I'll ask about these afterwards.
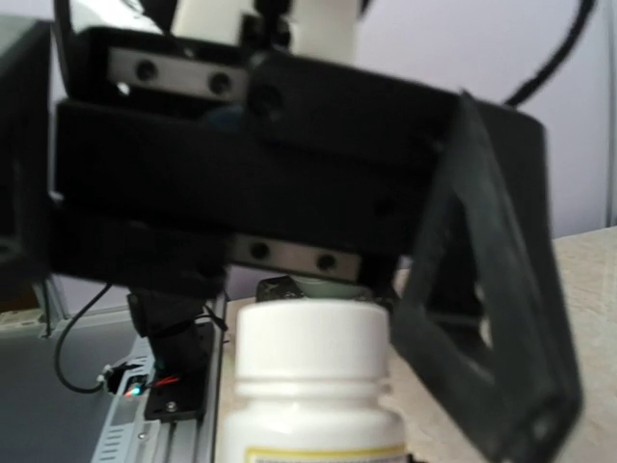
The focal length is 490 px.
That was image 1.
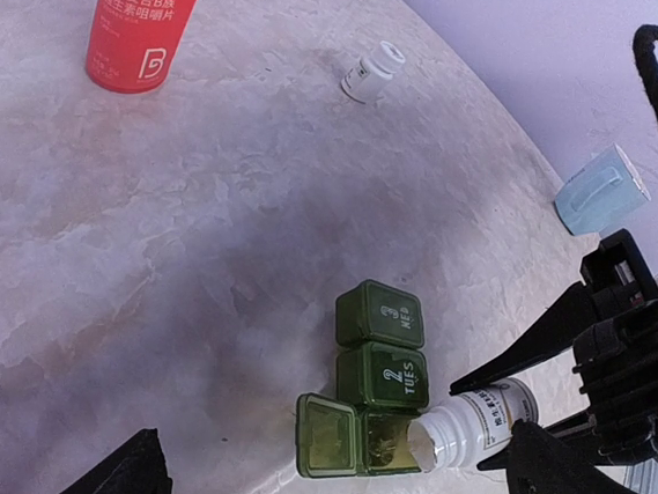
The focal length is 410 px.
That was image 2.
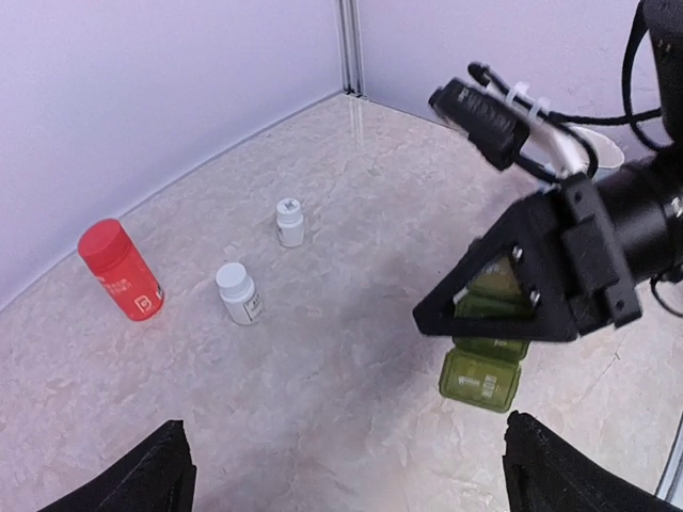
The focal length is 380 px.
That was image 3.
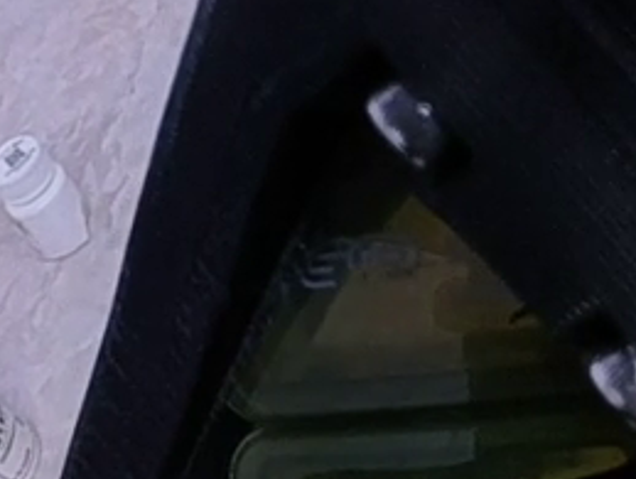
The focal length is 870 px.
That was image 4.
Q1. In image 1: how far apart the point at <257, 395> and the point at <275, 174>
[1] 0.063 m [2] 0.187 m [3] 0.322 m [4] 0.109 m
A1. [1]

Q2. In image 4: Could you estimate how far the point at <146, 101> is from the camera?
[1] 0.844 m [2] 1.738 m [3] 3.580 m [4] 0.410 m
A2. [4]

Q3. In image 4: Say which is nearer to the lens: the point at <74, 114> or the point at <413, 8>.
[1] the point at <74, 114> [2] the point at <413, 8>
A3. [2]

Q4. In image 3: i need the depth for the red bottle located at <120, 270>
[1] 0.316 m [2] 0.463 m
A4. [1]

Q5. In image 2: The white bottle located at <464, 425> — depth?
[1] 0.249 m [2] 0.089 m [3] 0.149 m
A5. [3]

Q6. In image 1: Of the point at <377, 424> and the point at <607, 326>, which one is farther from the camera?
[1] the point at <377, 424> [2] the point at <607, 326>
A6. [2]

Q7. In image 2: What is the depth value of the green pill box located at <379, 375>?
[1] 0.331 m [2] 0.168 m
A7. [2]

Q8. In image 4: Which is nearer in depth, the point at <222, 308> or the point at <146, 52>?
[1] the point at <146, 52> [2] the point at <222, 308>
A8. [2]

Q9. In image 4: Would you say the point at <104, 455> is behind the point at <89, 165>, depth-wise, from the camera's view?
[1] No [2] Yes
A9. [1]

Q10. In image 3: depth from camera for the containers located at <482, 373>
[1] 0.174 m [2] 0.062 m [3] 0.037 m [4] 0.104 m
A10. [1]

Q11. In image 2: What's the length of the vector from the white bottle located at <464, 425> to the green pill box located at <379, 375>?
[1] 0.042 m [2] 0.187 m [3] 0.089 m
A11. [1]

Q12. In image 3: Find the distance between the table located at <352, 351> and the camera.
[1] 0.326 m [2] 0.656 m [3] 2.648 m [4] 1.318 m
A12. [1]

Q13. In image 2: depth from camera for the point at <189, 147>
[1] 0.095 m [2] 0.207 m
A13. [2]

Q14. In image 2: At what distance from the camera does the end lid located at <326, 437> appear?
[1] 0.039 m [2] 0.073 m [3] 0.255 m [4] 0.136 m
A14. [4]

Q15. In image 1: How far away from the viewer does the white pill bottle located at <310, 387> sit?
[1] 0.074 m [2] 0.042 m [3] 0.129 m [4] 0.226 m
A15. [1]

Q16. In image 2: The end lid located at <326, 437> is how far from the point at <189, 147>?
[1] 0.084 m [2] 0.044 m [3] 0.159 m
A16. [3]

